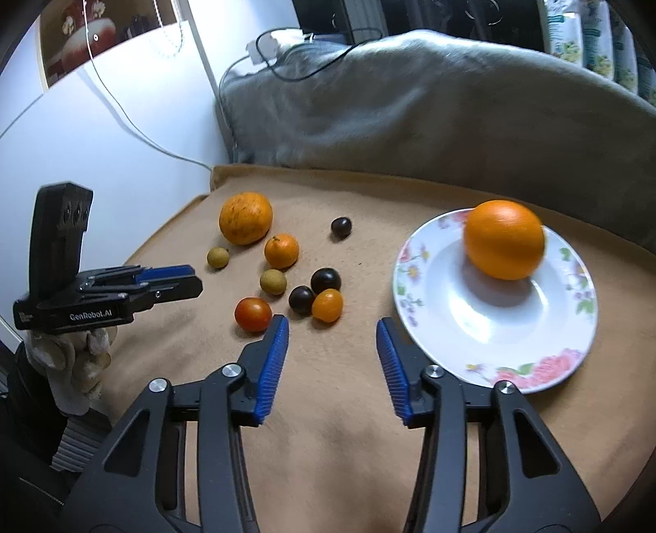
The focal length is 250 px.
toward the smooth orange located at <281, 249>, the camera-relative depth direction for the white floral plate located at <527, 332>: farther
In image terms, the vertical direction the smooth orange located at <281, 249> must move to reach the white floral plate located at <527, 332> is down.
the way the large orange located at <504, 235> has to move sideways to be horizontally centred in the shot: left.
With the large orange located at <504, 235> as reference, camera depth of the smooth orange located at <281, 249>: farther.
Since the smooth orange located at <281, 249> won't move, the large orange located at <504, 235> must go to the left in the image to meet it.
To reach the white floral plate located at <527, 332>, the smooth orange located at <281, 249> would have to move horizontally in the image, toward the right.
Vertical direction of the white floral plate located at <527, 332> from the large orange located at <504, 235> in the frame: down
